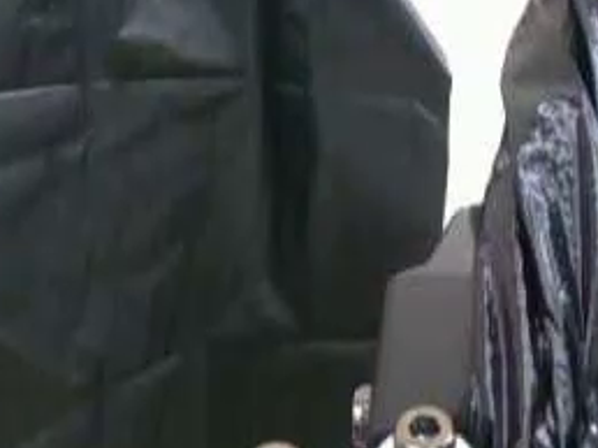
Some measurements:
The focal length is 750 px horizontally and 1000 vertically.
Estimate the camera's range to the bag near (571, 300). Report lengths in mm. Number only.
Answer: 100
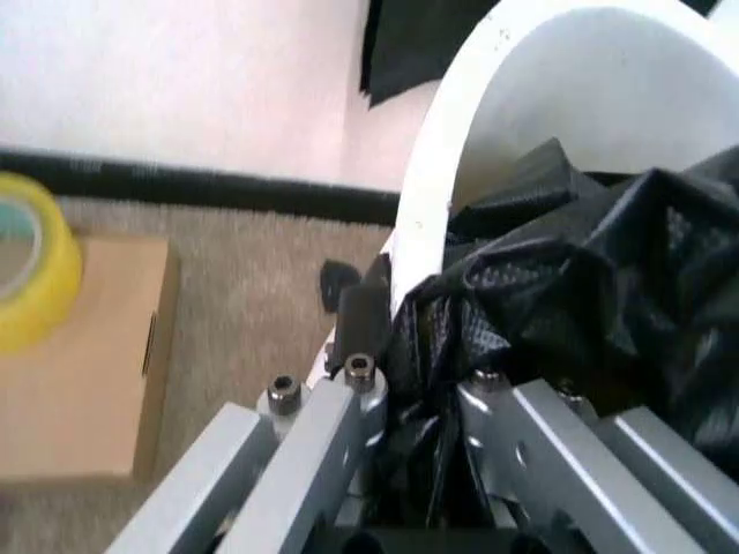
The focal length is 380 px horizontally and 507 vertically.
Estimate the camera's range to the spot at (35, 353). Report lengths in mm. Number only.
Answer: 322
